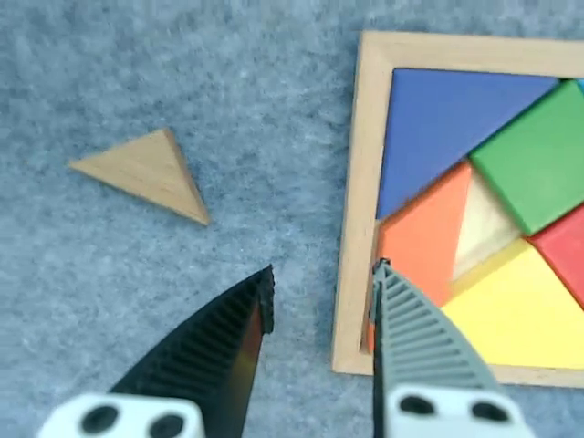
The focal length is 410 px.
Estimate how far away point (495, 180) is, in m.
0.129
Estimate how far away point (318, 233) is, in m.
0.148
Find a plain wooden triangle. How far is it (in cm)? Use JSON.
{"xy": [146, 173], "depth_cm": 13.2}
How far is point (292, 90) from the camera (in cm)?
13.1
